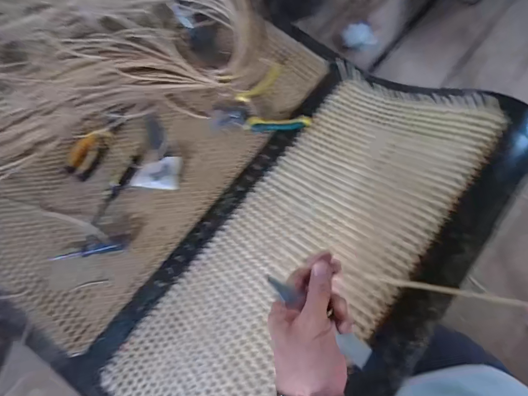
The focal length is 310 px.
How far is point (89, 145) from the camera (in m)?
0.55
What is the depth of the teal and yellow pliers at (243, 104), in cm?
59.0
